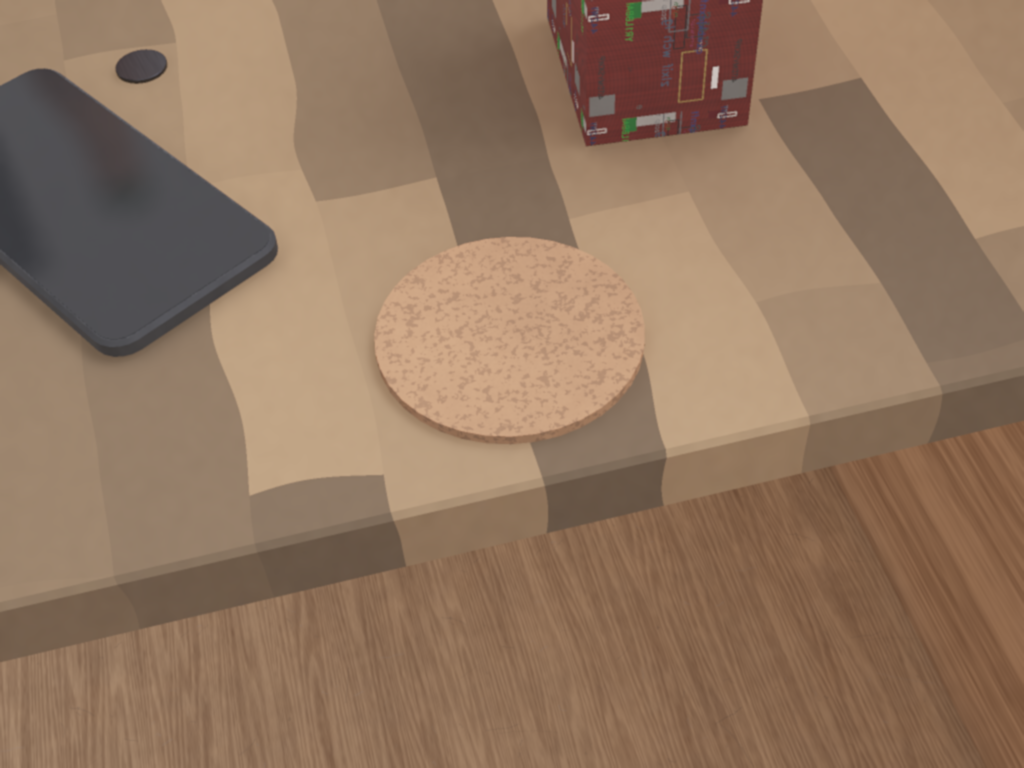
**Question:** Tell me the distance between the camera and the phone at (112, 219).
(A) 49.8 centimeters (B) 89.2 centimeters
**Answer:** A

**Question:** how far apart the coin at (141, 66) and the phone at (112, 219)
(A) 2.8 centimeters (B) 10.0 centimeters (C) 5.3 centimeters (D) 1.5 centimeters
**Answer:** B

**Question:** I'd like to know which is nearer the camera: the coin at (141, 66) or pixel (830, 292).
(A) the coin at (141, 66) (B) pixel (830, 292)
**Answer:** B

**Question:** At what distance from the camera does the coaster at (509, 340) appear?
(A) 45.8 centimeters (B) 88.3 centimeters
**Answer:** A

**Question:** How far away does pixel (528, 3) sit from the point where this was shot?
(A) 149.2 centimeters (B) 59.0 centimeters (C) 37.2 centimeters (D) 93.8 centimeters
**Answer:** B

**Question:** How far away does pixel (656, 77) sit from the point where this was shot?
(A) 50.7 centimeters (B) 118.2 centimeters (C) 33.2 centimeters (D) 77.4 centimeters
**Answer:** A

